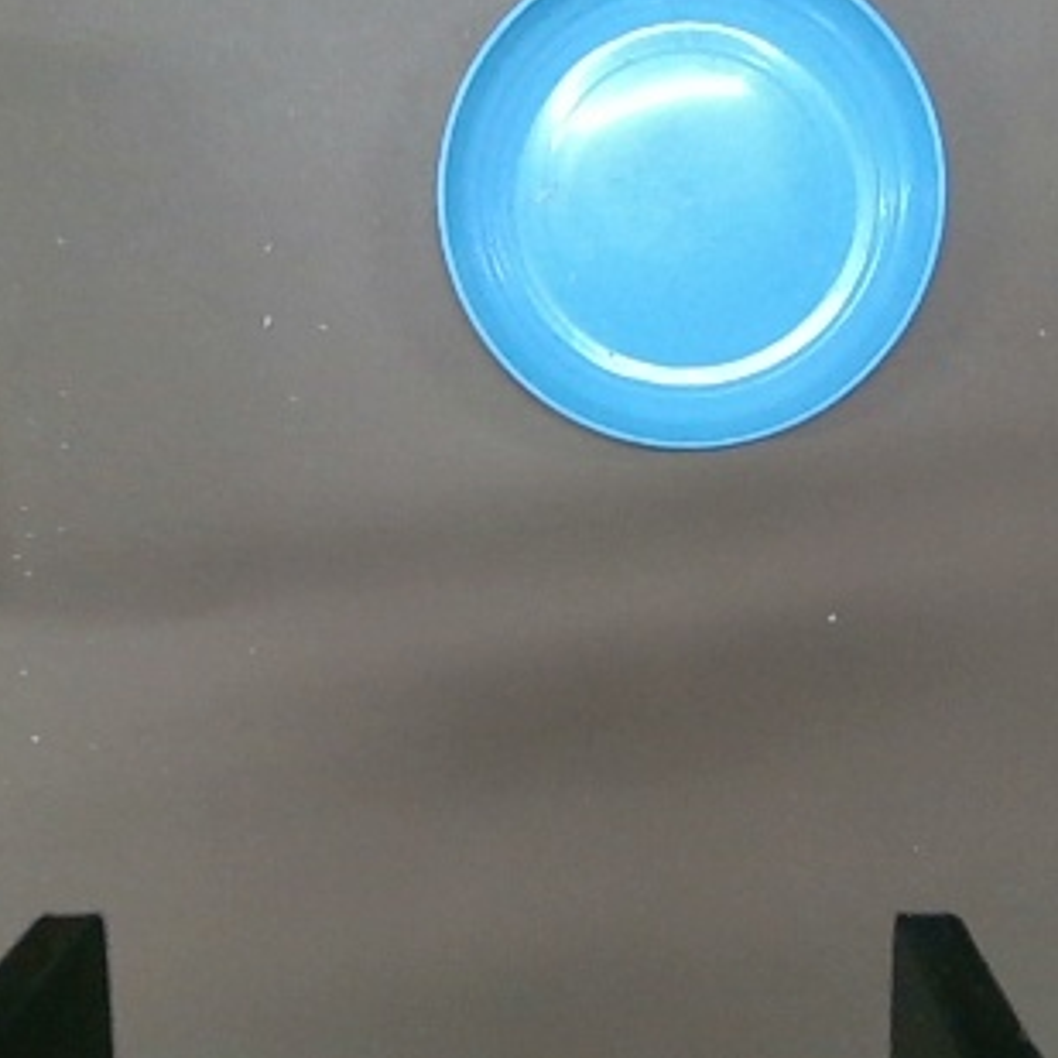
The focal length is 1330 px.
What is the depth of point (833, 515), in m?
0.566
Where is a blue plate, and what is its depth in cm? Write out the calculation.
Pixel: (696, 142)
Opposite edges: (439, 191), (943, 191)
Size in pixels = 943 − 439 = 504 px
Real size ≈ 19.8 cm
Depth = focal length × real size / size in pixels = 1330 × 19.8 / 504 = 52.2 cm
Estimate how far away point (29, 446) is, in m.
0.560
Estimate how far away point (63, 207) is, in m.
0.542
